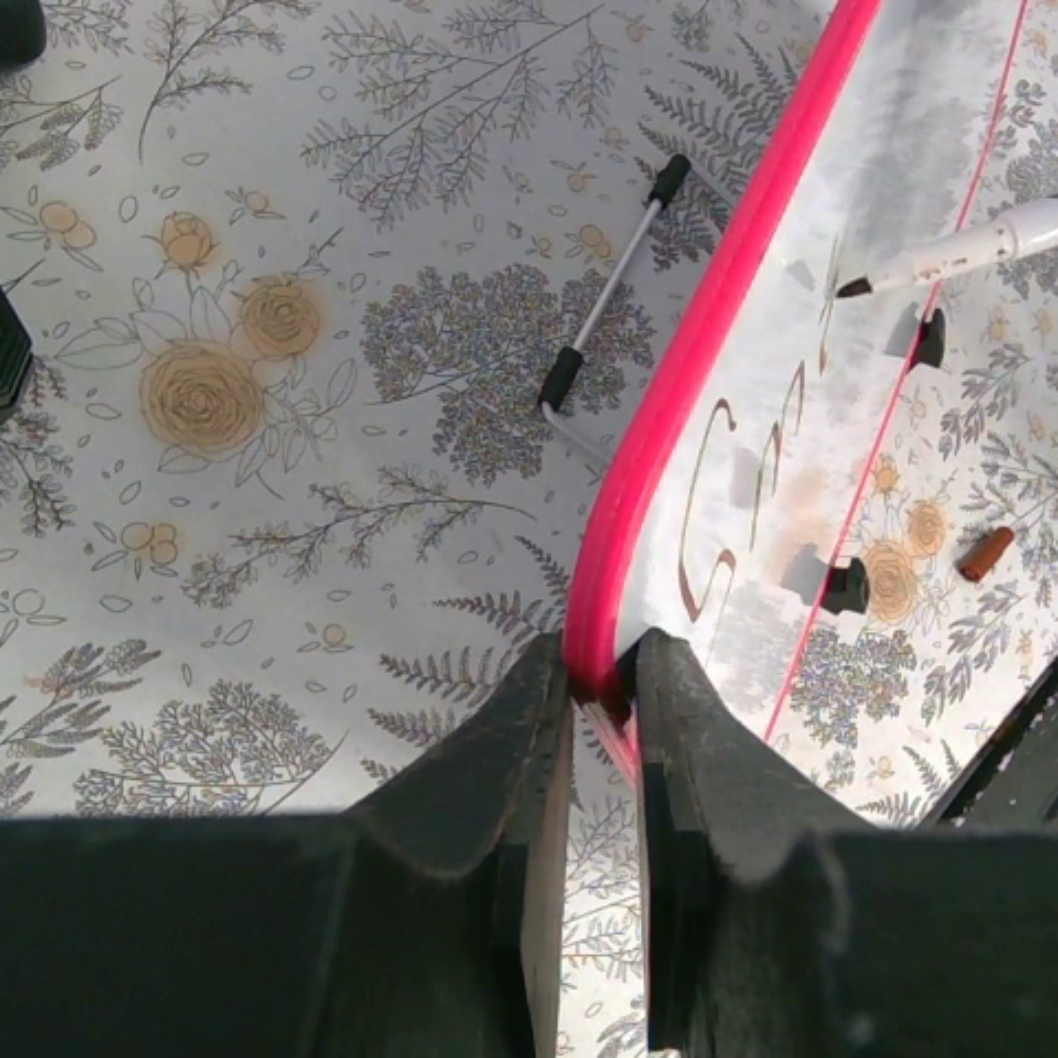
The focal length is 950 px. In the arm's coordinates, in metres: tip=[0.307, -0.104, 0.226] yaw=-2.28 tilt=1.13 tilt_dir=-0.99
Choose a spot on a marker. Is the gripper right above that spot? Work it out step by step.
Marker: at (1048, 221)
Where the gripper would land: (317, 690)
Offset right in the picture: about 0.083 m
Offset up in the picture: about 0.087 m
Picture right, in the arm's axes = (cos(yaw), sin(yaw)) = (cos(-2.28), sin(-2.28)) = (-0.651, -0.759)
Picture up, in the arm's axes = (-sin(yaw), cos(yaw)) = (0.759, -0.651)
Move = offset right * picture right + offset up * picture up = 0.083 * (-0.651, -0.759) + 0.087 * (0.759, -0.651) = (0.012, -0.120) m
Target = tip + move = (0.307, -0.104) + (0.012, -0.120) = (0.319, -0.224) m
Length of the move = sqrt(0.012^2 + (-0.120)^2) = 0.121 m
Lined up (within 0.02 m)? 0.121 >= 0.02, so no
